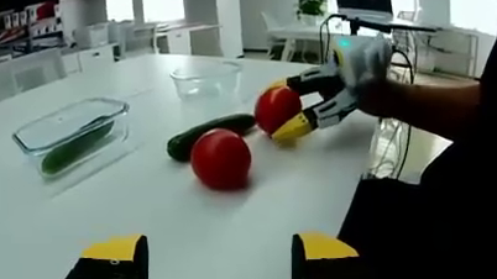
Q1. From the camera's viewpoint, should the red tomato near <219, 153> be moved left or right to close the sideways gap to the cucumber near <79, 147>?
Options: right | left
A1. left

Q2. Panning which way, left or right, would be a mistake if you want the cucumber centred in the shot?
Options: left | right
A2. right

